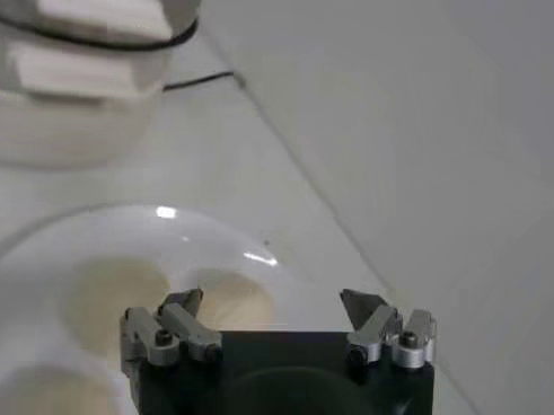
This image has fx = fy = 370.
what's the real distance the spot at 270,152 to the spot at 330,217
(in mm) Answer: Approximately 135 mm.
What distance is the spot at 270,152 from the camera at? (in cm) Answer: I'd say 57.3 cm.
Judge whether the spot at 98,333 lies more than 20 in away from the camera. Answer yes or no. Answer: No.
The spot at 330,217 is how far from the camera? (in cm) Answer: Around 55.1 cm.
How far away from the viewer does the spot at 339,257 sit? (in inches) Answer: 19.9 in, roughly.
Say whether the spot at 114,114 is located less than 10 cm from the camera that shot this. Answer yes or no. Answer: No.
